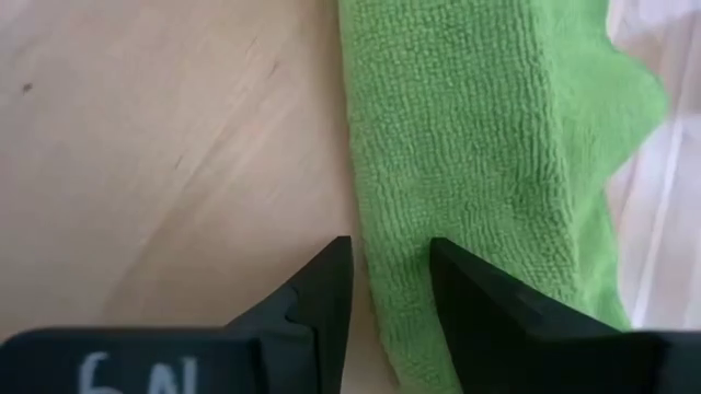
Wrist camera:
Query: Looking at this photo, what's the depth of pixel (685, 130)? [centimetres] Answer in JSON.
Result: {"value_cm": 24}
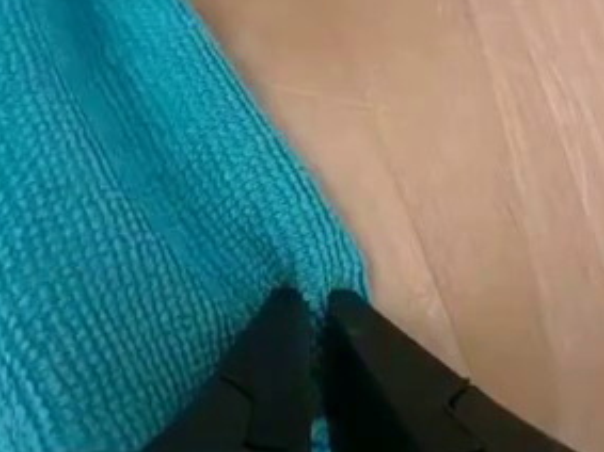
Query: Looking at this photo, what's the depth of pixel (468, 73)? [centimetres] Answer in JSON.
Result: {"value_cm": 10}
